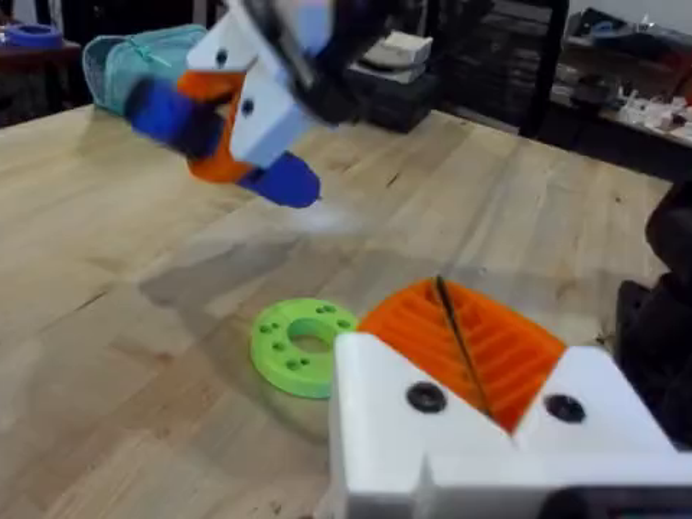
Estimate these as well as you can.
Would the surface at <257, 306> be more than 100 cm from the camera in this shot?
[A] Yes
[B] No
[B]

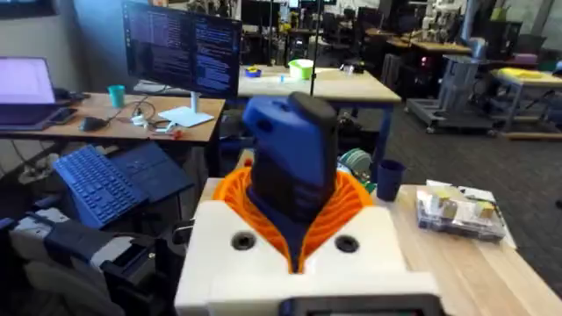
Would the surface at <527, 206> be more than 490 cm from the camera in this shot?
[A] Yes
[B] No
[B]

